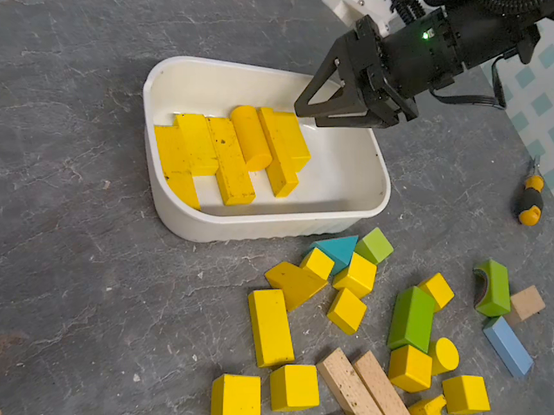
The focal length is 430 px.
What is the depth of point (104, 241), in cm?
35.7
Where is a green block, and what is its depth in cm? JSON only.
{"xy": [413, 308], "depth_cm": 43.9}
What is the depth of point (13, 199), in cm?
33.9
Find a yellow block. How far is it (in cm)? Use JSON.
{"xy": [267, 305], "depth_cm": 38.2}
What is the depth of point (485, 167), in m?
0.678
